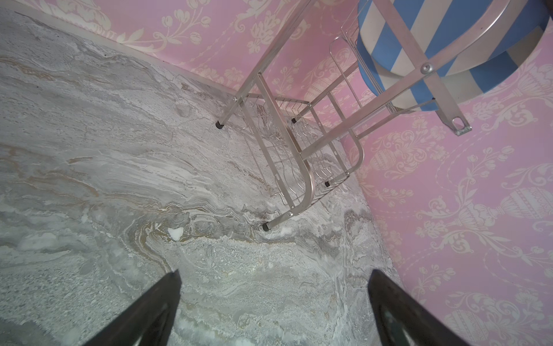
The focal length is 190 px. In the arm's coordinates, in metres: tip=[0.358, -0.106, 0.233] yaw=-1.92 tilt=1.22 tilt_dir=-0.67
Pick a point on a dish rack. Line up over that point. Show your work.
Dish rack: at (300, 161)
Spot straight below the gripper: (152, 307)
Offset right in the picture ~ 0.119 m
Offset up in the picture ~ 0.174 m
Picture right, in the arm's axes = (cos(yaw), sin(yaw)) = (cos(-1.92), sin(-1.92)) = (-0.342, -0.940)
Picture up, in the arm's axes = (-sin(yaw), cos(yaw)) = (0.940, -0.342)
Move = offset right * picture right + offset up * picture up = 0.119 * (-0.342, -0.940) + 0.174 * (0.940, -0.342) = (0.123, -0.171) m
Goal = tip + move = (0.358, -0.106) + (0.123, -0.171) = (0.481, -0.277) m
Distance to move = sqrt(0.123**2 + (-0.171)**2) = 0.211 m
Lined up before the move (within 0.02 m)? 0.211 >= 0.02, so no
